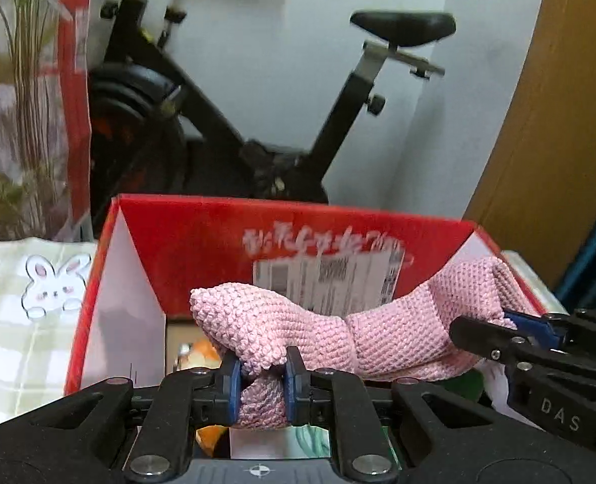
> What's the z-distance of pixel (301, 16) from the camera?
992 mm from the camera.
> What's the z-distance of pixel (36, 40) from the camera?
491 mm from the camera.
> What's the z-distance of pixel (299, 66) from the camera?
1078 mm from the camera.
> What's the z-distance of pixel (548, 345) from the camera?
167 mm from the camera.
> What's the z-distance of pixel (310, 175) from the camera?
978 mm from the camera.
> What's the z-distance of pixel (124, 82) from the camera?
809 mm from the camera.
